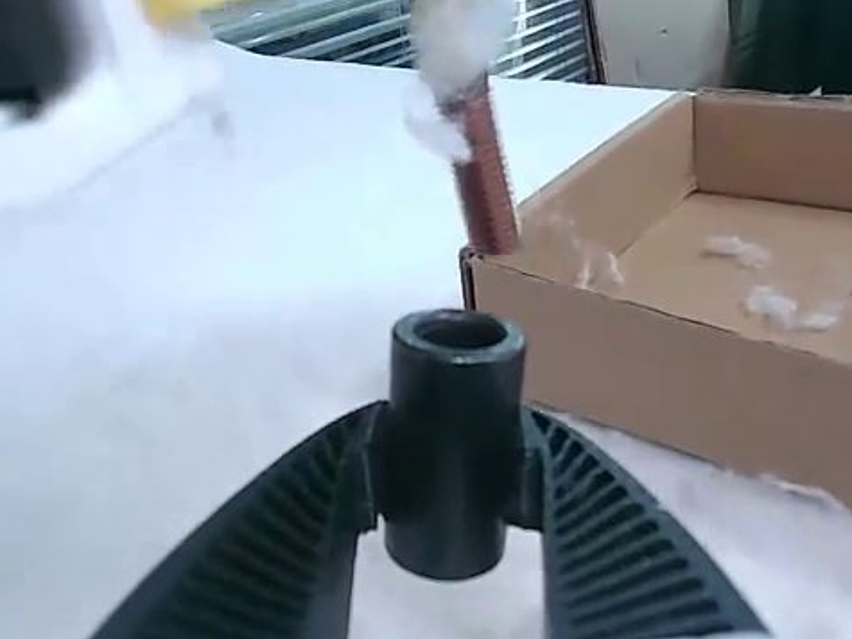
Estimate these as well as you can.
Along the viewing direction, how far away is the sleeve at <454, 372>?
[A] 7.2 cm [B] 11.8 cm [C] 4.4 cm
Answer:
B
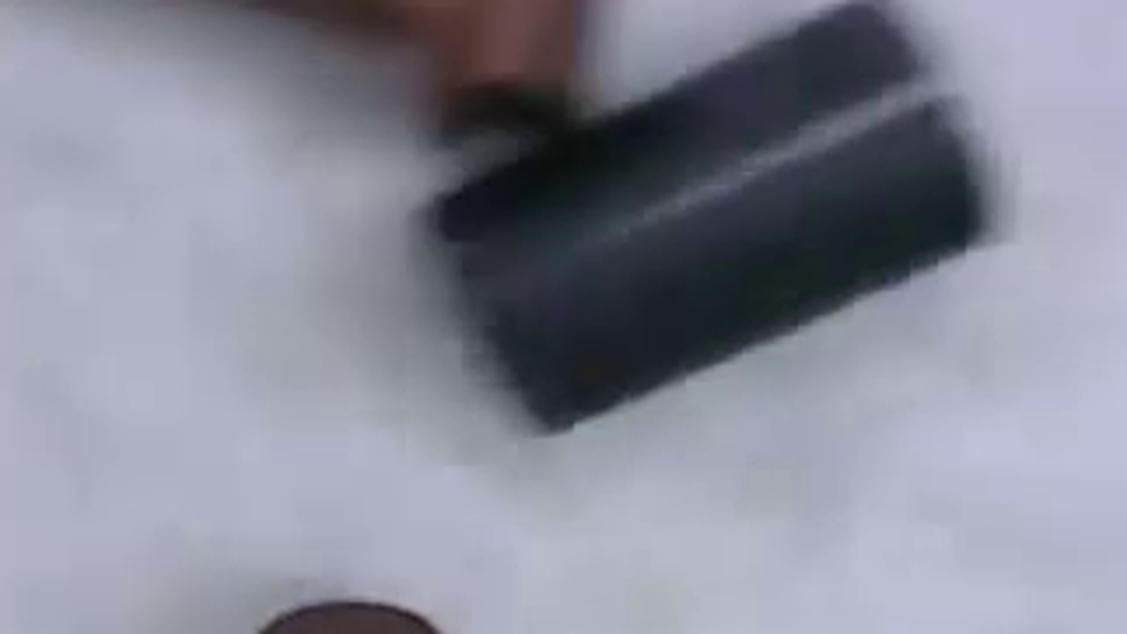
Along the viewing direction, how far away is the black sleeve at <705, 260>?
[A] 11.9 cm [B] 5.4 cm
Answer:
A
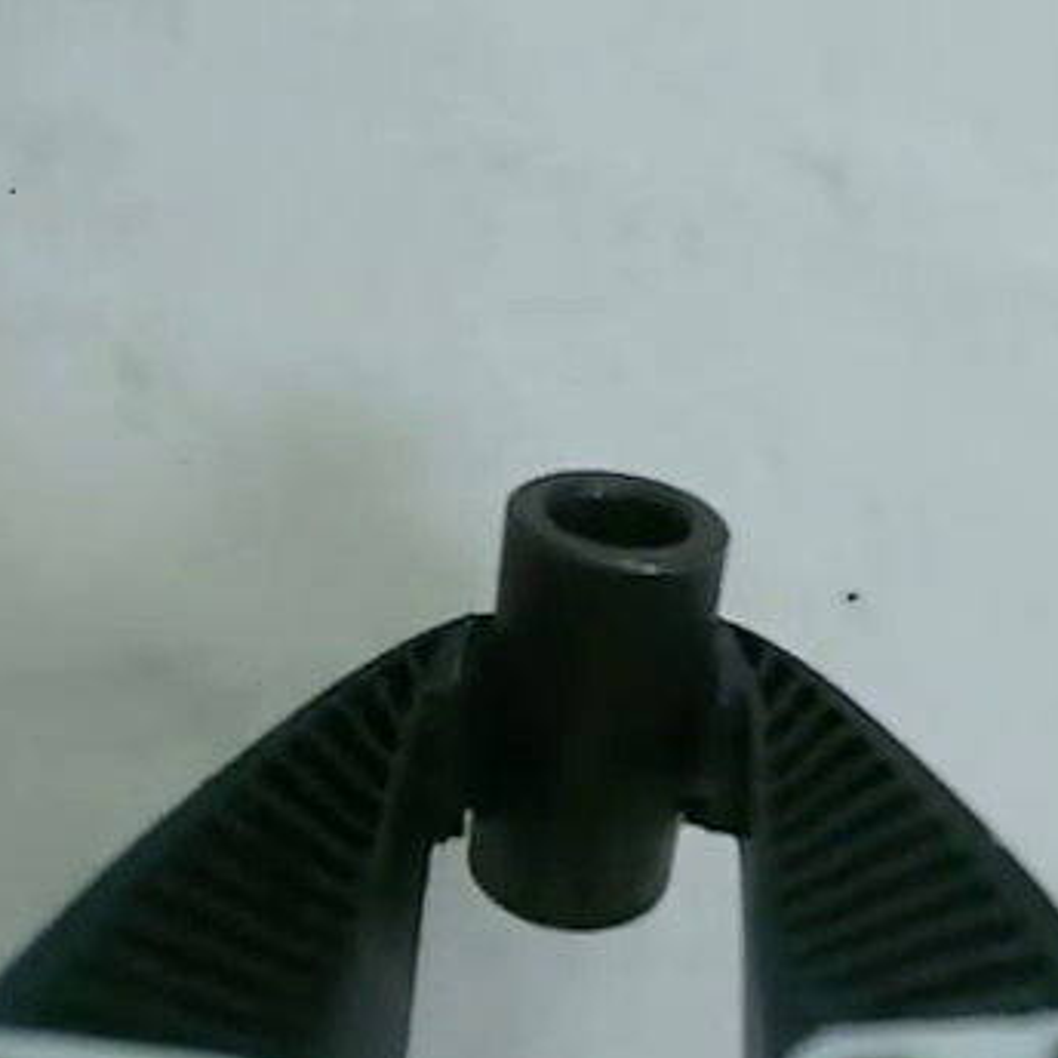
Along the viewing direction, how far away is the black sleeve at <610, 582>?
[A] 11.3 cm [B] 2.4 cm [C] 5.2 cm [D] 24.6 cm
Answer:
A
